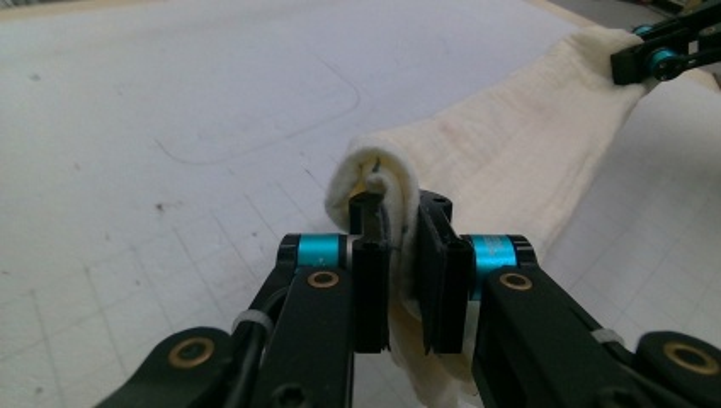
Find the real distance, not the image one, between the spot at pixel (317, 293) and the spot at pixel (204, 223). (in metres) 0.144
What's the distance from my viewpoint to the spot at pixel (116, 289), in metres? 0.162
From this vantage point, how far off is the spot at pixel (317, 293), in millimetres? 67
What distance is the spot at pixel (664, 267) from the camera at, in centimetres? 21.1
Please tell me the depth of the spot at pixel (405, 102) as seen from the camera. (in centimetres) 28.8
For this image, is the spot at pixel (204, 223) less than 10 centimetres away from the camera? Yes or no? no
